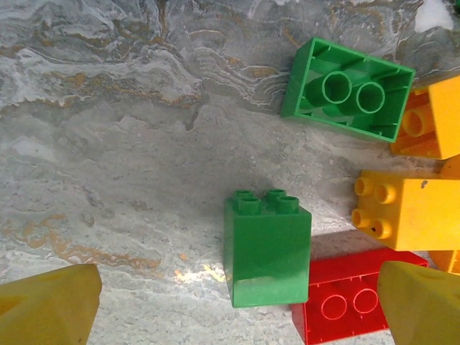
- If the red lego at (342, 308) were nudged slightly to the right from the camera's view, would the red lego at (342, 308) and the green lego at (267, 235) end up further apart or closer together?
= further apart
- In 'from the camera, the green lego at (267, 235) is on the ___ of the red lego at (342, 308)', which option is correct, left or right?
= left
